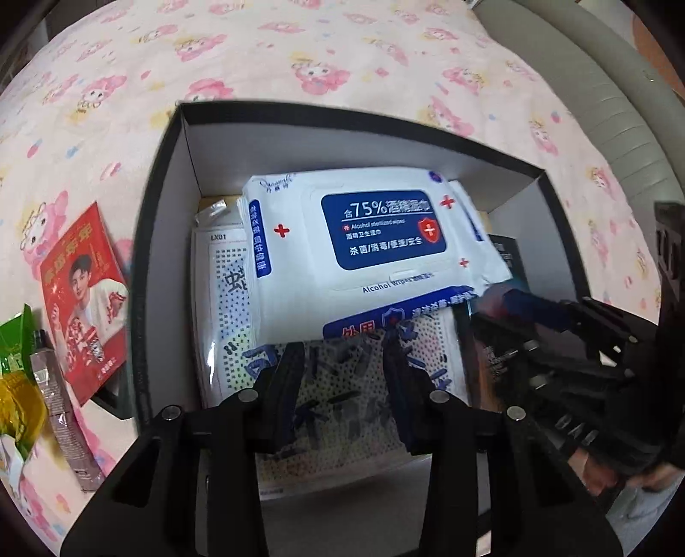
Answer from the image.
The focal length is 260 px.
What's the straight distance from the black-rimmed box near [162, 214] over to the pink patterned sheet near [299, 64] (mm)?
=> ~303 mm
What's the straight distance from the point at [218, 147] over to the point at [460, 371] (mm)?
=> ~218 mm
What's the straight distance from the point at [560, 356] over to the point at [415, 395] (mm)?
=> ~81 mm
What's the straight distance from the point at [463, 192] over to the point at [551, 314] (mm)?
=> ~114 mm
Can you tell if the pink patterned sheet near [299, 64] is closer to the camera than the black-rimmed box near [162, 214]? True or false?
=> false
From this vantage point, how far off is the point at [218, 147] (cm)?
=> ~13 cm
